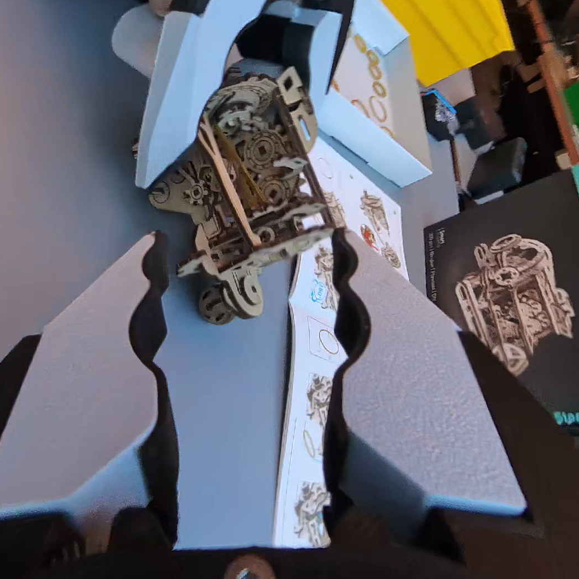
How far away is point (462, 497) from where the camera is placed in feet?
0.217

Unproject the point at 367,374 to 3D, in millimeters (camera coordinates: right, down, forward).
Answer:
(14, 16, 84)

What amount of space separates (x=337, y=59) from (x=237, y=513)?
23.3cm

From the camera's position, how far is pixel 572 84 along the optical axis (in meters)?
2.244

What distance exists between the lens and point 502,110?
7.963 feet

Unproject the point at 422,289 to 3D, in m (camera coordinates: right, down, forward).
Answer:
(0.120, -0.001, 0.423)

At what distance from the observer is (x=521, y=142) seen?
64.0cm

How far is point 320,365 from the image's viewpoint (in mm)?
275

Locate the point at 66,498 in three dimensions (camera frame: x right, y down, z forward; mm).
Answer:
(-31, 29, 61)

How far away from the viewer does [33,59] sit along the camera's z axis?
193mm

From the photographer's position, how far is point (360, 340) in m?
0.095

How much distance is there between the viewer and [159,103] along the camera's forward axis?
0.160 meters

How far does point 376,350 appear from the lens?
0.296ft
